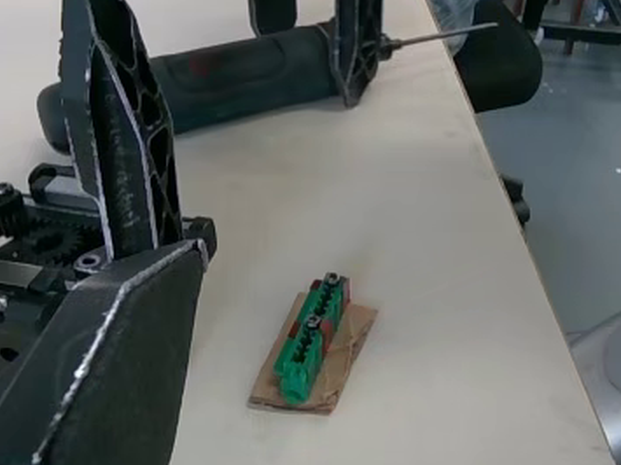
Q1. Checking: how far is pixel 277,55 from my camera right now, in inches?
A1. 14.0 inches

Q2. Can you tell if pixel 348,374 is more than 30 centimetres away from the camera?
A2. No

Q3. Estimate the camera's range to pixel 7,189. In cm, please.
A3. 20.5 centimetres

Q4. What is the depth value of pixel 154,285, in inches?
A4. 3.2 inches

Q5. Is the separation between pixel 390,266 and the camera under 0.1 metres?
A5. No

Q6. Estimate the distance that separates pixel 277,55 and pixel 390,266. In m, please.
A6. 0.146 metres

